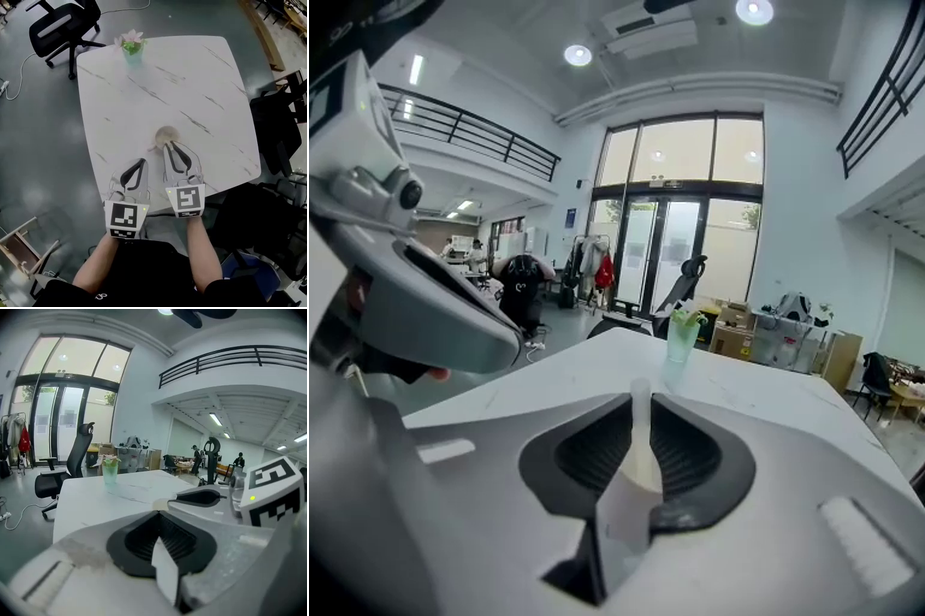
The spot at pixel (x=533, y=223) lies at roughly 455 centimeters from the camera.
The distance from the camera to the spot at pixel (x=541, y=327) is 251 centimeters.
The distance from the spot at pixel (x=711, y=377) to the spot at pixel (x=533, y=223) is 546 centimeters.
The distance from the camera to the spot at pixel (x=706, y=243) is 263 centimeters.
